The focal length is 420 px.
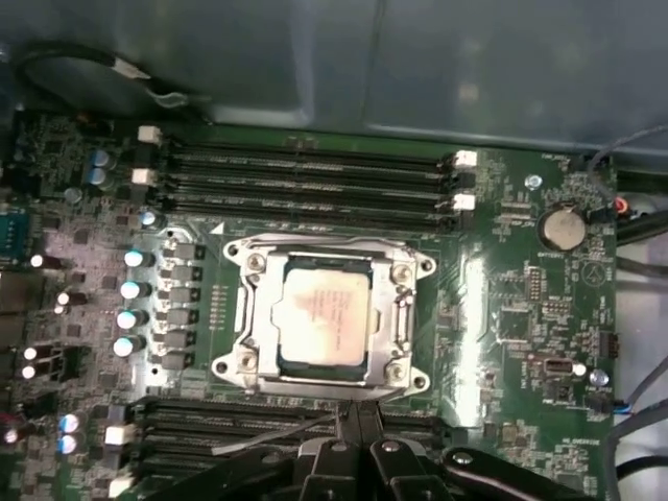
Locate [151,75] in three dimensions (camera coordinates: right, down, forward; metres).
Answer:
(-0.075, -0.075, 0.172)

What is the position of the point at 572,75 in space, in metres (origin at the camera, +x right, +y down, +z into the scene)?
(0.085, -0.064, 0.145)

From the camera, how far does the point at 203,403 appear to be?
0.633ft

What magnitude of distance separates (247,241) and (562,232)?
15.2 centimetres

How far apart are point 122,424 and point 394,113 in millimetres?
182

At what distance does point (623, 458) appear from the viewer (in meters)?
0.207

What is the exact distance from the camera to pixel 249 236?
7.97 inches

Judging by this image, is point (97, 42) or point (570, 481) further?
point (570, 481)

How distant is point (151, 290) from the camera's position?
0.199m

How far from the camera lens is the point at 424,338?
19.9 centimetres

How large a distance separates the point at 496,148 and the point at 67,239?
218 mm

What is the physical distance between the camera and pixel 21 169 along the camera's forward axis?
191 millimetres

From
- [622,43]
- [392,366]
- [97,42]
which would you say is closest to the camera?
[622,43]

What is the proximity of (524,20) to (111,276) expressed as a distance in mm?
198

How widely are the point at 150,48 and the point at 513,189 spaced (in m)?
0.173

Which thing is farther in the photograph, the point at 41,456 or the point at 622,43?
the point at 41,456

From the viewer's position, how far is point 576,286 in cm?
20.4

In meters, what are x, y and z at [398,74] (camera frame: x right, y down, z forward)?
(0.025, -0.067, 0.153)

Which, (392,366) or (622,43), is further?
(392,366)

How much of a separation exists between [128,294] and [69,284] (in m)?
0.034

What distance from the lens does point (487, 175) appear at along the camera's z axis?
20.8 cm

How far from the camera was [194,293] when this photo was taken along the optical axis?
0.646ft

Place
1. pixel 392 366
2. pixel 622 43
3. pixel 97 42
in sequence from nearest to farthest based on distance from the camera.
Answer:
pixel 622 43
pixel 97 42
pixel 392 366
